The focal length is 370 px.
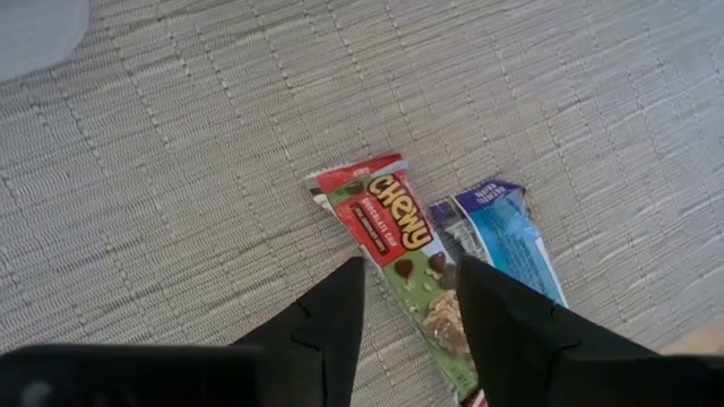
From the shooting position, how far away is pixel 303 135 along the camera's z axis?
14.9cm

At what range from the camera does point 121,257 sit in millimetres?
134

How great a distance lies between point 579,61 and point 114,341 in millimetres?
238

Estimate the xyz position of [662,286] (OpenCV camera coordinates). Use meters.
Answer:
(0.157, 0.042, 0.192)

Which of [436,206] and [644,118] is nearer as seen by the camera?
[436,206]

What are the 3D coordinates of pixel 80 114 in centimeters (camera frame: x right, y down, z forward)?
(-10.2, -3.3, 13.1)

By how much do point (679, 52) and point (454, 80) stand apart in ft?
0.448

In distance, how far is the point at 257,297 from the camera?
145 mm

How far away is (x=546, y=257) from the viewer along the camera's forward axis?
0.502 feet

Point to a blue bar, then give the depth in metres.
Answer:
(509,239), 0.149 metres

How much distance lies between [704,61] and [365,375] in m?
0.245

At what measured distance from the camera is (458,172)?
164 mm

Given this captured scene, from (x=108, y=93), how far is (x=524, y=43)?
7.01 inches

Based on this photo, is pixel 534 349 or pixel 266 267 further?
pixel 266 267

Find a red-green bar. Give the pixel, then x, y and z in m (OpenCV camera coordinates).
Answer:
(402, 242), at (0.014, 0.013, 0.140)

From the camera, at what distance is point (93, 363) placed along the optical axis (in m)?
0.036

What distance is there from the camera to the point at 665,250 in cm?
19.2

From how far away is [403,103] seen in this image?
0.520 feet
